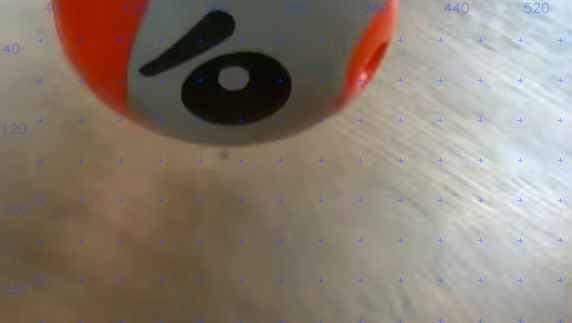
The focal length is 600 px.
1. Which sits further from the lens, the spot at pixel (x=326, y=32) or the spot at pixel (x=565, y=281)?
The spot at pixel (x=565, y=281), I'd say.
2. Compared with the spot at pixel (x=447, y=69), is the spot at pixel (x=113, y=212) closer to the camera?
yes
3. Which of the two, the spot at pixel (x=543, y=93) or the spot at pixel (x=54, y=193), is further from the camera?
The spot at pixel (x=543, y=93), it's more distant.
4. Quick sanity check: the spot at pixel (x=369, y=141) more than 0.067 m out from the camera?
yes
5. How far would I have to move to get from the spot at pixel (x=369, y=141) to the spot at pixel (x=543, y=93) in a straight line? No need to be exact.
roughly 0.07 m
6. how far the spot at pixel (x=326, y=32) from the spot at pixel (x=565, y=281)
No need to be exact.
Around 0.12 m.
